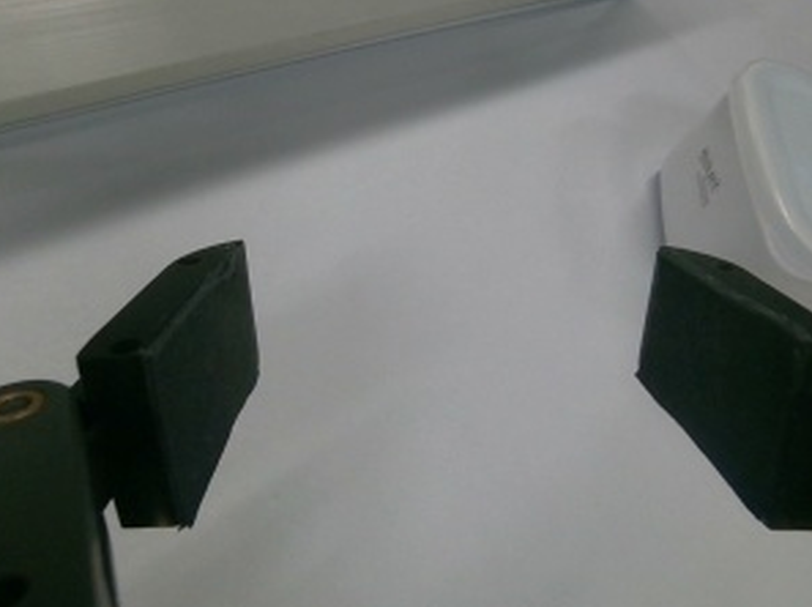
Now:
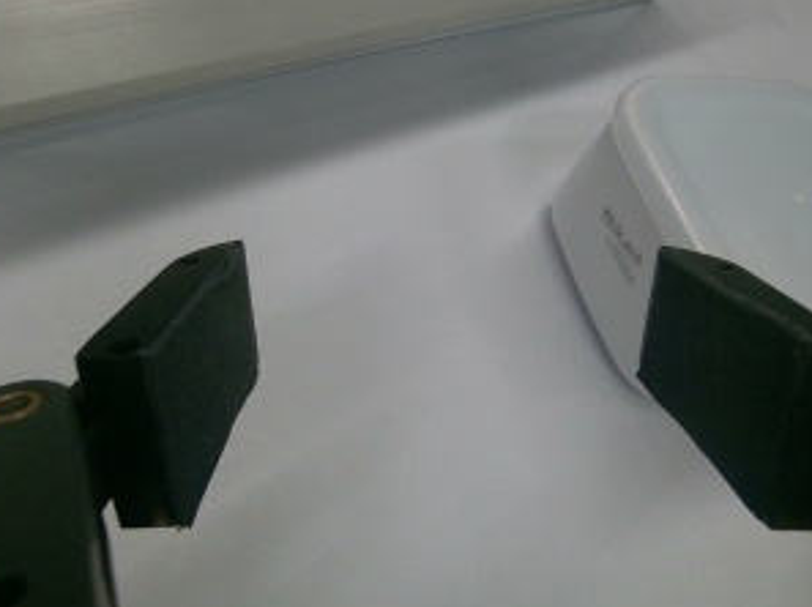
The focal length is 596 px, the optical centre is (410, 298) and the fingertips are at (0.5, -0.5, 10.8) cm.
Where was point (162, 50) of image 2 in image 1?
[128, 51]
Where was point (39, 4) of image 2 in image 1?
out of view
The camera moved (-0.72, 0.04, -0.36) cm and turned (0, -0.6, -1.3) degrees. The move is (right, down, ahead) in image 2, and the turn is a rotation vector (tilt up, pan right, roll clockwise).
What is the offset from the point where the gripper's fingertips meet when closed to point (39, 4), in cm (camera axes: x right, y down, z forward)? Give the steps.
Same point in image 1: out of view, so can't triangulate
Depth ≈ 20.5 cm
Right of the camera ≈ -12.9 cm
Down from the camera ≈ -10.3 cm
Offset = (right, down, depth) - fingertips = (-12.9, -10.3, 20.5) - (0.5, -0.5, 10.8) = (-13.4, -9.8, 9.7) cm
Would the fingertips close on that exact spot? no
